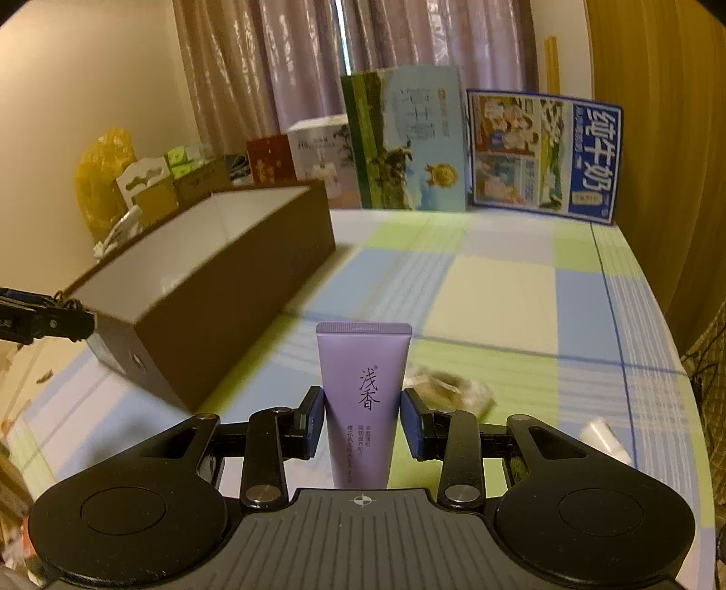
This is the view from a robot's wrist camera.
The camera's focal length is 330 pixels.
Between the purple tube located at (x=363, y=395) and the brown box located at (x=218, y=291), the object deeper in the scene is the brown box.
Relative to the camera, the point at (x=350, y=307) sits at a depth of 404 mm.
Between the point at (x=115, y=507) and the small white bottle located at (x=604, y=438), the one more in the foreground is the point at (x=115, y=507).
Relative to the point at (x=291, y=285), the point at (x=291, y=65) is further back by 849 mm.
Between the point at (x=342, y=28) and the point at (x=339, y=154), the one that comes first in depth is the point at (x=339, y=154).
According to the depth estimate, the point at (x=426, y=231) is 535 mm from the camera.
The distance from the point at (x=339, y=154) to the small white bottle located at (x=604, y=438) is 592 mm.
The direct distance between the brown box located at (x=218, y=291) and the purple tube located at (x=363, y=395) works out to 236 mm.
